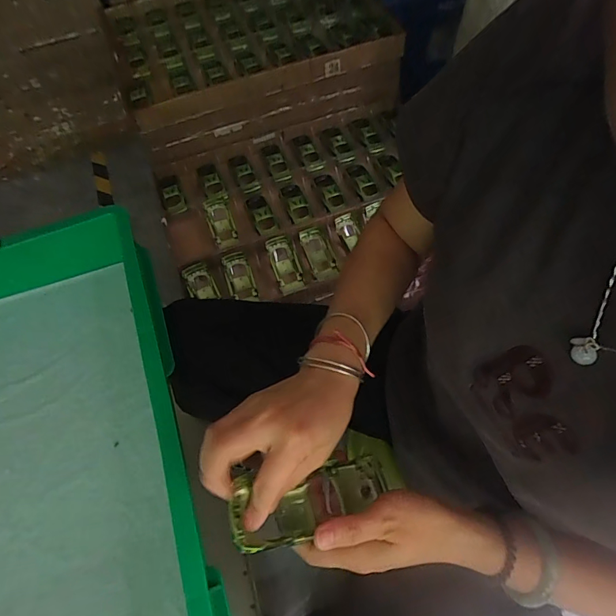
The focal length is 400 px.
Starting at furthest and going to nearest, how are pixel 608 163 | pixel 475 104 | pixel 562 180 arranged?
pixel 475 104
pixel 562 180
pixel 608 163

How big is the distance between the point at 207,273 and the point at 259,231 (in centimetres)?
14.5

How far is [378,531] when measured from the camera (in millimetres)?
279

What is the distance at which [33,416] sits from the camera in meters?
0.40

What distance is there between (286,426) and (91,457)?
231mm

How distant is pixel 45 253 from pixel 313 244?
0.51 metres

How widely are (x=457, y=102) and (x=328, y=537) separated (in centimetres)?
31.1

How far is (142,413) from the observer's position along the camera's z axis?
39.5cm

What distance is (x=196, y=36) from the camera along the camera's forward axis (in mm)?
964

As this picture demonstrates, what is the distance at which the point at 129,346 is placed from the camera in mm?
433

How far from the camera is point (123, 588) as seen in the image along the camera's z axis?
33.1 centimetres

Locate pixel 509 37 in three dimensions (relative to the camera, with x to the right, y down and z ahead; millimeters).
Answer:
(117, -158, 237)

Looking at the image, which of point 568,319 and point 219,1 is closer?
point 568,319

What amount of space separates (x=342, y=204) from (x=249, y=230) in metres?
0.21

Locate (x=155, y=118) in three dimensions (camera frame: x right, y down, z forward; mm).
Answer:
(-331, -409, 857)

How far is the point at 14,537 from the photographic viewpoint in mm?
349

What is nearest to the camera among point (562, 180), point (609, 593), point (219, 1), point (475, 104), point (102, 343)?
point (562, 180)

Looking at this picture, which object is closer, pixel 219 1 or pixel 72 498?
pixel 72 498

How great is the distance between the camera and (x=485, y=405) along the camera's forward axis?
0.894 ft

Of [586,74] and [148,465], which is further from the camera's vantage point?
[148,465]

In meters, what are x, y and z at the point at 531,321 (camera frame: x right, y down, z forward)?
(0.134, 0.008, 0.244)

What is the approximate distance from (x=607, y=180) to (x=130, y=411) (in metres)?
0.42

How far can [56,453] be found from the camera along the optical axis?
0.38 meters
